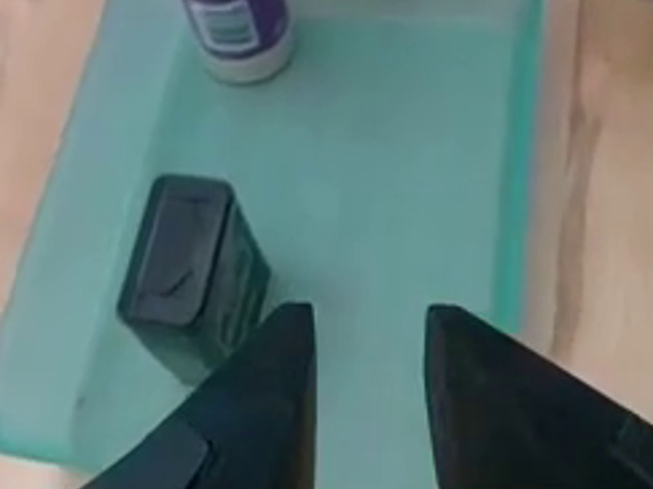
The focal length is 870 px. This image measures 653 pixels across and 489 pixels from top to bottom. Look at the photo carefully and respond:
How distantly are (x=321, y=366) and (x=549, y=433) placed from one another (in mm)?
296

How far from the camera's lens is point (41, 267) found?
0.334 m

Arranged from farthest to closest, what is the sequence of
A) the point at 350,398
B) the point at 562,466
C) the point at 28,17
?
the point at 28,17 → the point at 350,398 → the point at 562,466

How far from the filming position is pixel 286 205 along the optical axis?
396mm

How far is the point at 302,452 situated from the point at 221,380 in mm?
11

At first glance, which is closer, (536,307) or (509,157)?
(536,307)

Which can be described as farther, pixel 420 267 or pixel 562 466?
pixel 420 267

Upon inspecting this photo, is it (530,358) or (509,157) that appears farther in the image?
(509,157)

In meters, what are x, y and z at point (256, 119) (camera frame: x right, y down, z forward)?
(-0.034, -0.060, 0.417)

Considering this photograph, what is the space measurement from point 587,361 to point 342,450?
0.338 ft

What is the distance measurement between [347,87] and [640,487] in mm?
366

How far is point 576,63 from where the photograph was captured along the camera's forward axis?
1.341ft

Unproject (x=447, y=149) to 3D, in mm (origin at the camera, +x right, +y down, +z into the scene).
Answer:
(54, -44, 398)

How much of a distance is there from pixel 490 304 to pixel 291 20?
0.583 ft

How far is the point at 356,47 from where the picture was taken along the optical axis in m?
0.427

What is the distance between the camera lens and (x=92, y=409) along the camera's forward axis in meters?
0.368

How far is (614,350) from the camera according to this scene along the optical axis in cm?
35.4

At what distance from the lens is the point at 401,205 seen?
0.390 meters

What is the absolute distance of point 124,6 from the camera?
15.08 inches

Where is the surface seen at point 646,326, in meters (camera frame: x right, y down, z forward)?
(0.127, 0.032, 0.356)

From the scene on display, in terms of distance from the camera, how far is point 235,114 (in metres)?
0.419

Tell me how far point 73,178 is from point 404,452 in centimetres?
17.2

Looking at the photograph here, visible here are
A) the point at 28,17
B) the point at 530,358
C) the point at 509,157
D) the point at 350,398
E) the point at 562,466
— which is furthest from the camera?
the point at 28,17
